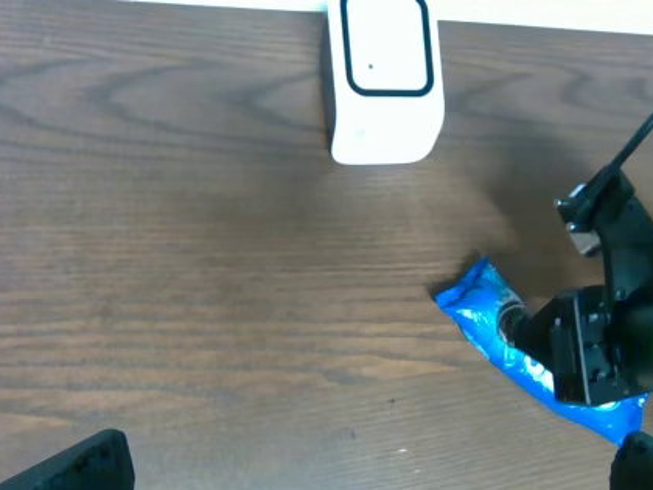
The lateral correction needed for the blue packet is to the right.
